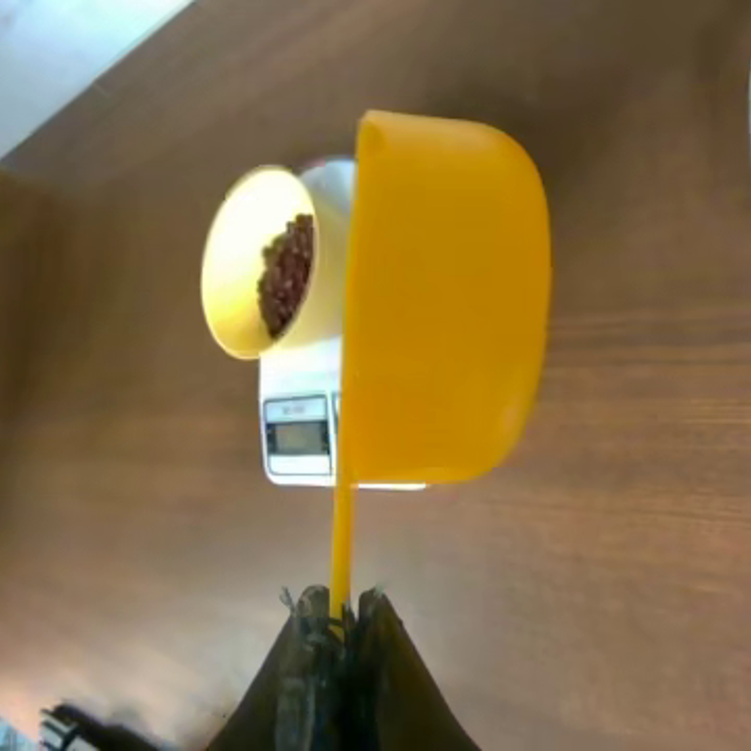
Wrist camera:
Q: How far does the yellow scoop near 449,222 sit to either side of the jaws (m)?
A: right 0.016 m
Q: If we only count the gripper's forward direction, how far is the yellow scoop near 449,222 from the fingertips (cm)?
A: 4.1 cm
